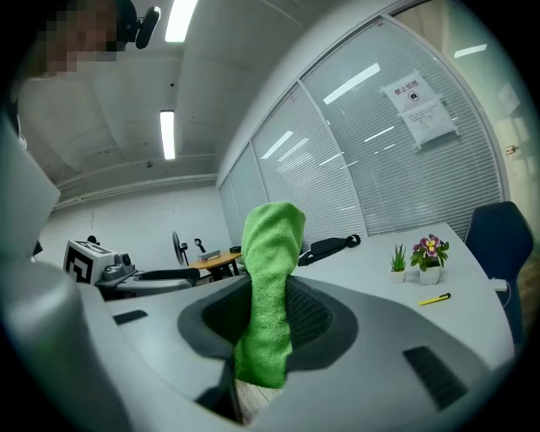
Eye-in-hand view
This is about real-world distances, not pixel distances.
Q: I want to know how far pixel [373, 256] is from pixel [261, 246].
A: 71.0 cm
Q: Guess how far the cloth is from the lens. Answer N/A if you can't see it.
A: 9.0 cm
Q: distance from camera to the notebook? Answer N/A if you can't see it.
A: N/A
